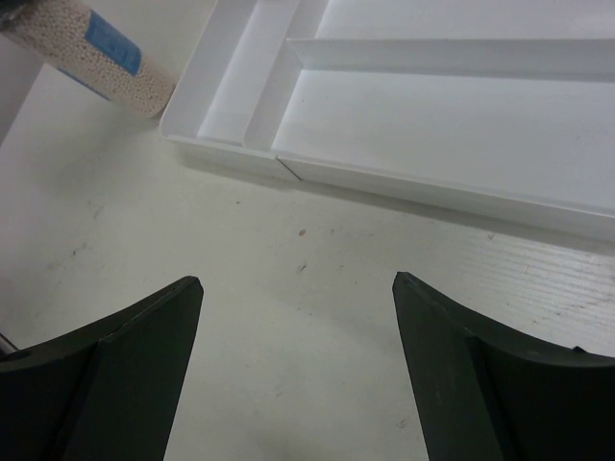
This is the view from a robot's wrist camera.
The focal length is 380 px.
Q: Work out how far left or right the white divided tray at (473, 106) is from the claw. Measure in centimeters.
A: 11.8 to the right
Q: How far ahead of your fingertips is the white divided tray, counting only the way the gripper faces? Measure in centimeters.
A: 14.9
